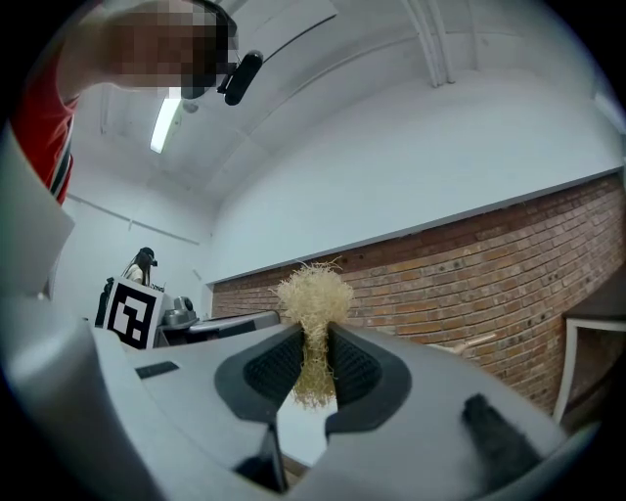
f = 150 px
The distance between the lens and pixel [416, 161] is 30 inches.
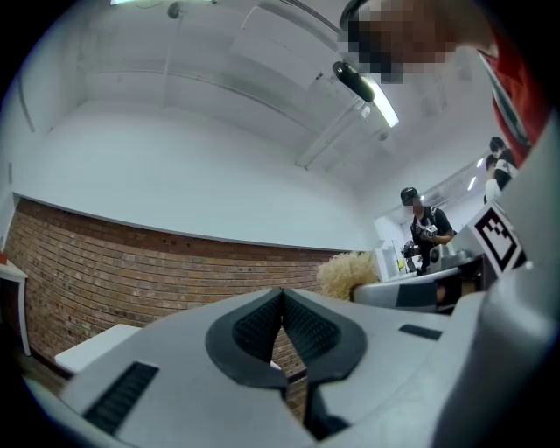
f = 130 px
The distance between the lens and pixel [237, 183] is 51 inches.
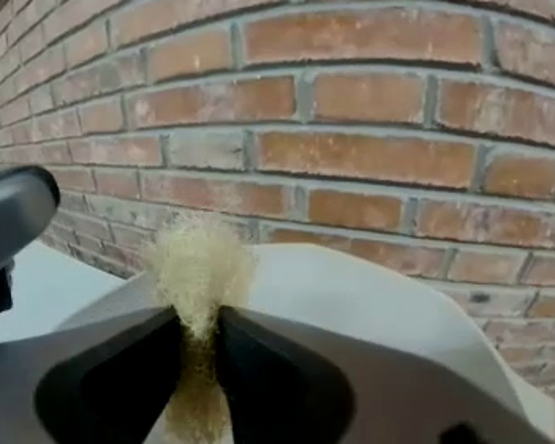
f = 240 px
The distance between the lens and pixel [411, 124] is 9 inches.
